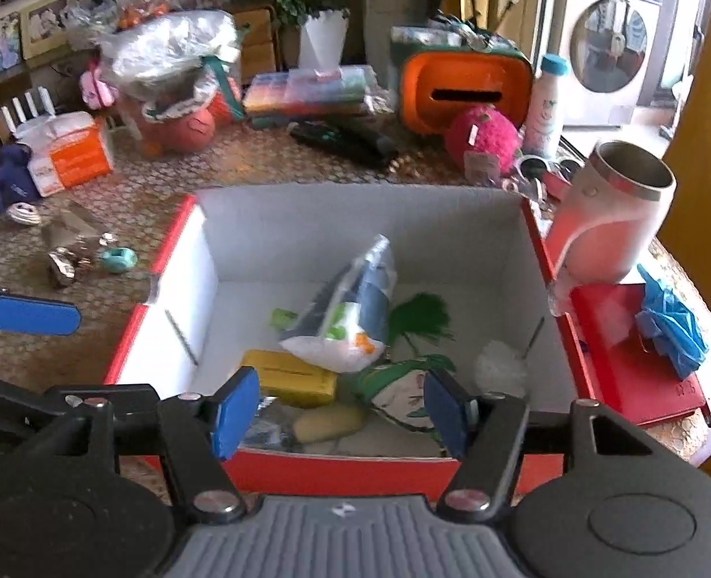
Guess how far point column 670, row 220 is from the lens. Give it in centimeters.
~66.5 centimeters
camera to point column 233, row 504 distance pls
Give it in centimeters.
~5.5 centimeters
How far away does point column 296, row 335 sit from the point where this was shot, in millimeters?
~300 millimeters
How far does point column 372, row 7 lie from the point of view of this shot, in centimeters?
~147.6 centimeters
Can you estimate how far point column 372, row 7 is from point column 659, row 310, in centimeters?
~166.0 centimeters
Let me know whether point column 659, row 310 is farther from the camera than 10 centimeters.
Yes
